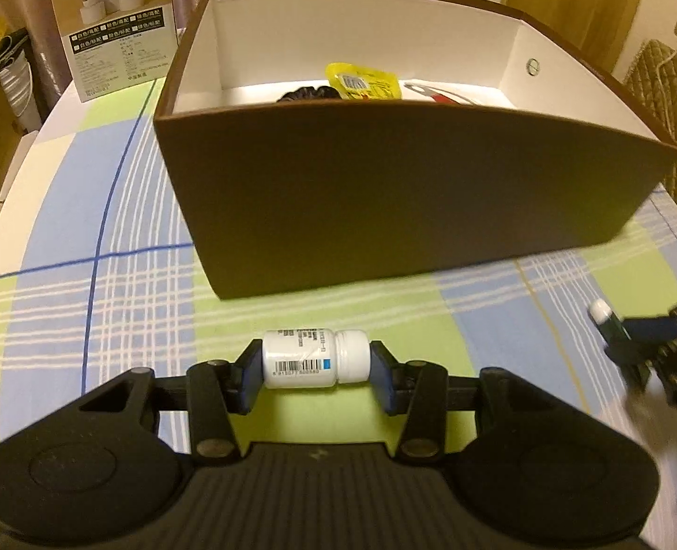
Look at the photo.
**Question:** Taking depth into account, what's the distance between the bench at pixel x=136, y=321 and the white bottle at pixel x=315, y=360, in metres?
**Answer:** Approximately 0.105 metres.

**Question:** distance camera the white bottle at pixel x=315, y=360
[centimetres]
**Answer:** Approximately 13.7 centimetres.

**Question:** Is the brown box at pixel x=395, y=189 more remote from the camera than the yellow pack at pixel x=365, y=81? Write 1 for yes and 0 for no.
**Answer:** 0

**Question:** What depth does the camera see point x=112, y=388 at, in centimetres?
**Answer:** Approximately 7.8 centimetres.

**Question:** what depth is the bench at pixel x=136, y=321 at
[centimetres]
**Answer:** Approximately 16.6 centimetres.

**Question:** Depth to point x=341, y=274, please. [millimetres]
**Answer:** Approximately 182 millimetres.

